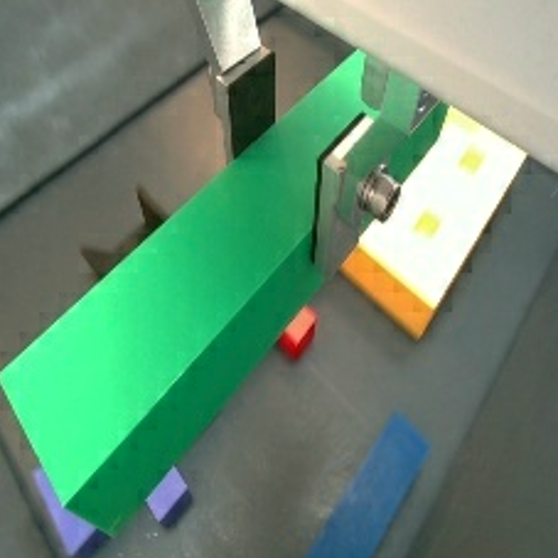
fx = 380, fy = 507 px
depth from camera for point (x=121, y=50)
About 55.9 cm from the camera.

How far is point (x=298, y=396) to point (x=121, y=50)?
Roughly 45.7 cm in a straight line.

Of point (x=220, y=205) and point (x=460, y=131), is the latter farther from the camera?
yes

Which of point (x=298, y=396) and point (x=158, y=446) is at the greater distance from the camera?
Point (x=298, y=396) is further.

I need the actual distance from point (x=180, y=77) to point (x=158, y=446), not the on-screen one.
Close to 56.9 cm.

From the camera, how far is point (x=180, y=77)?
Looks like 60.6 cm.

Tell me the distance from the camera to point (x=247, y=453).
Around 36.0 cm.

